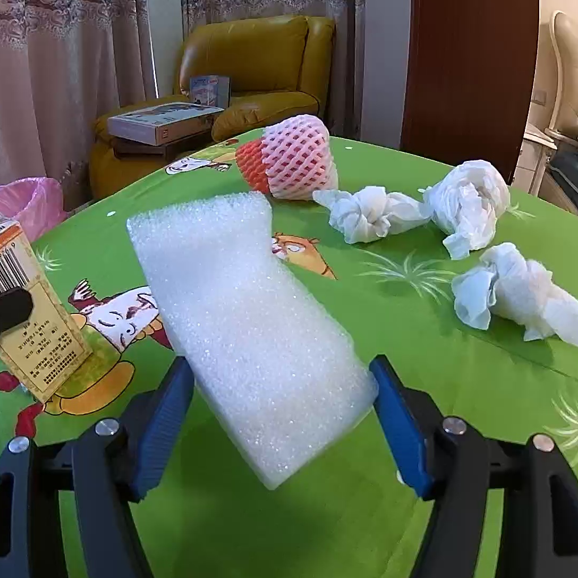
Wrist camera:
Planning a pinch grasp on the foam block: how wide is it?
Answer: roughly 1.9 inches
